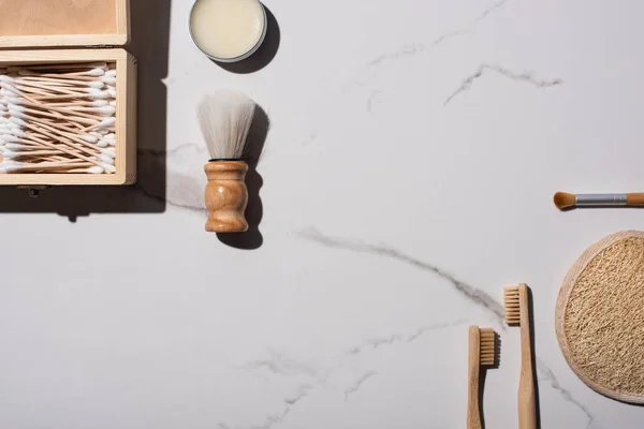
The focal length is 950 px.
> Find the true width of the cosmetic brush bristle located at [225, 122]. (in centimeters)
4.0
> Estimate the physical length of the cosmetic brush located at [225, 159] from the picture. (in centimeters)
10.5
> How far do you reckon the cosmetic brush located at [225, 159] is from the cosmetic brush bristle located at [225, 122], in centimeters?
2.7
